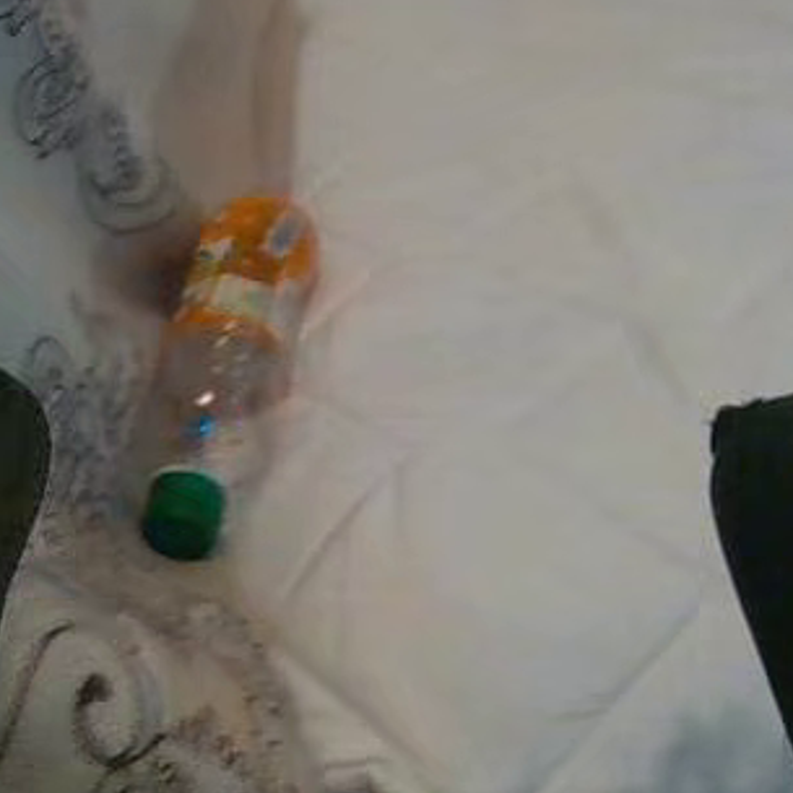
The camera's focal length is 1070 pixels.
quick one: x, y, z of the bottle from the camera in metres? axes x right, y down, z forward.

-0.026, -0.003, 0.438

